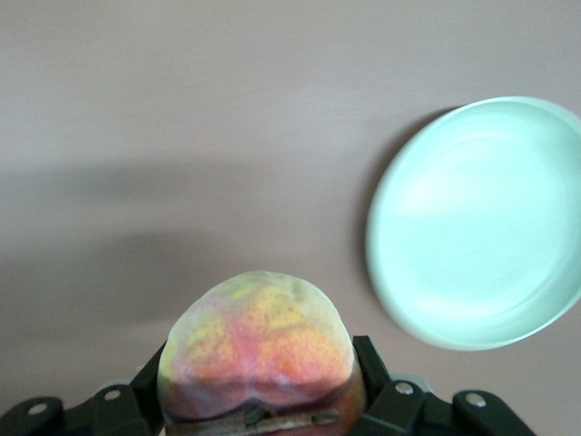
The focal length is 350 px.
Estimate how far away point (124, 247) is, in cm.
29.3
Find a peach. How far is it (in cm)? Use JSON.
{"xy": [263, 341], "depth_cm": 10.9}
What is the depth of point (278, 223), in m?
0.303
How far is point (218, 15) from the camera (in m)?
0.269
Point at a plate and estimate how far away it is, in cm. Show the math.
Pixel: (473, 238)
Edges: (473, 104), (473, 350)
Apparent size = 350 - 104 = 246 px
Physical size ≈ 22.0 cm
Distance = focal length · physical size / apparent size = 350 · 22.0 / 246 = 31.3 cm
